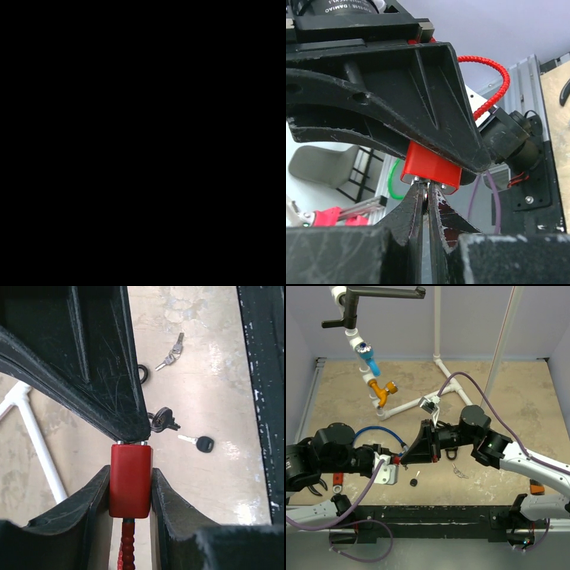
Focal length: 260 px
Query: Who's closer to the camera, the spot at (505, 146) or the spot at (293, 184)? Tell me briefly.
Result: the spot at (505, 146)
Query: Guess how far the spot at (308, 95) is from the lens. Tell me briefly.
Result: 0.129 meters or so.
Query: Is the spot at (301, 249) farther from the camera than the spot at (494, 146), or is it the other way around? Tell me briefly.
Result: The spot at (494, 146), I'd say.
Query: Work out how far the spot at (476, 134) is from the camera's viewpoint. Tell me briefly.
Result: About 0.151 meters.
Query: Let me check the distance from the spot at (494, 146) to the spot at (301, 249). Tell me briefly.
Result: Around 0.390 meters.
